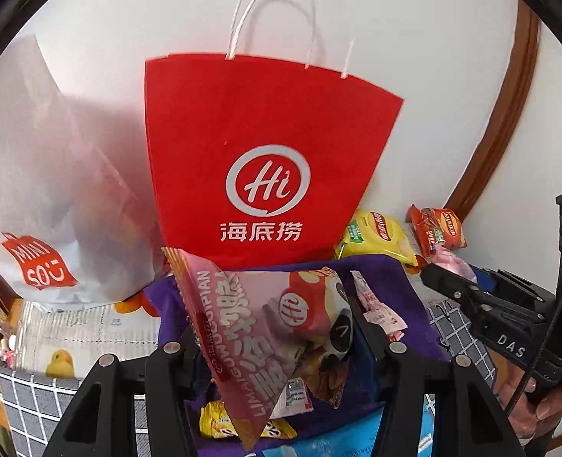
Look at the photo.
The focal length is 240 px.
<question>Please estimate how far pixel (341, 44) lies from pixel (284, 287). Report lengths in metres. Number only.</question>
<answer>0.31</answer>
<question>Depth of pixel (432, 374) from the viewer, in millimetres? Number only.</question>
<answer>57</answer>
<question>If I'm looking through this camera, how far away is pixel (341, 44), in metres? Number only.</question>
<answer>0.23</answer>
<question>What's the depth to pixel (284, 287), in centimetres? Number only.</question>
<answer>8</answer>
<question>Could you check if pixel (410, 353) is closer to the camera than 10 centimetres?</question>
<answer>yes</answer>
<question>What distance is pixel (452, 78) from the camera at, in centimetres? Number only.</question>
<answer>29</answer>
